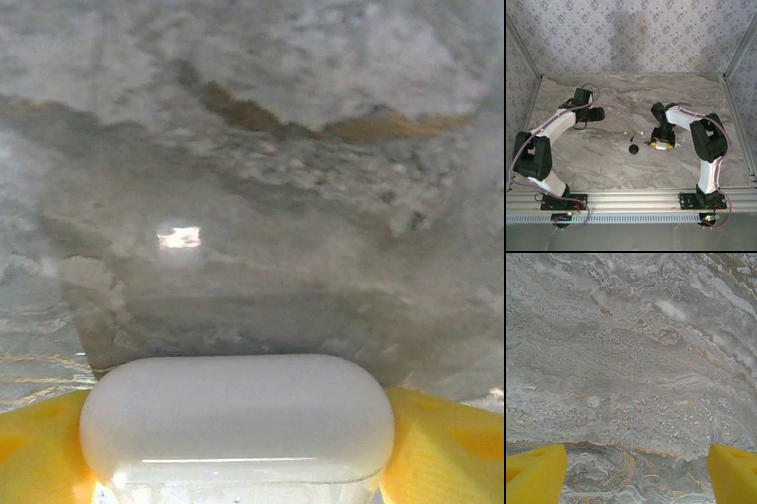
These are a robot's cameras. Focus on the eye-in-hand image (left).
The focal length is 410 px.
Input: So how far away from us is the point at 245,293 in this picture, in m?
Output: 0.075 m
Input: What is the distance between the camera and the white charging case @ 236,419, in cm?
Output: 6.7 cm
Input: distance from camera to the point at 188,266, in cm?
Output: 7.1 cm
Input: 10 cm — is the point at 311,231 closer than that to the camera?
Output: yes
